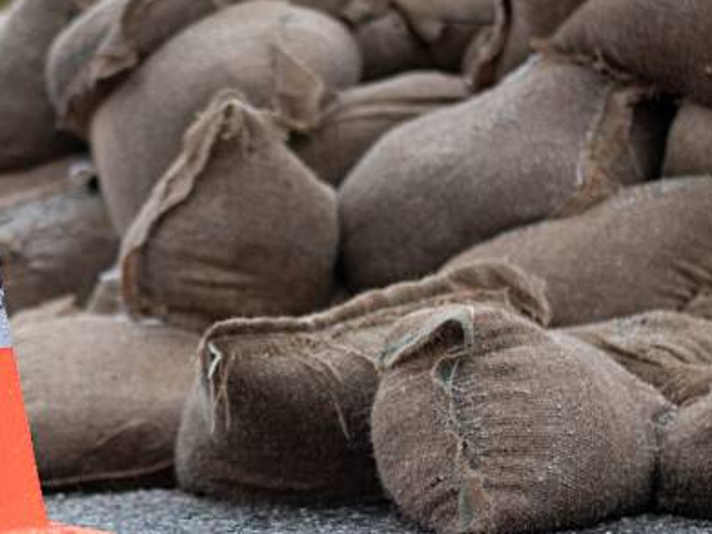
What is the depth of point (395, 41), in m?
5.758
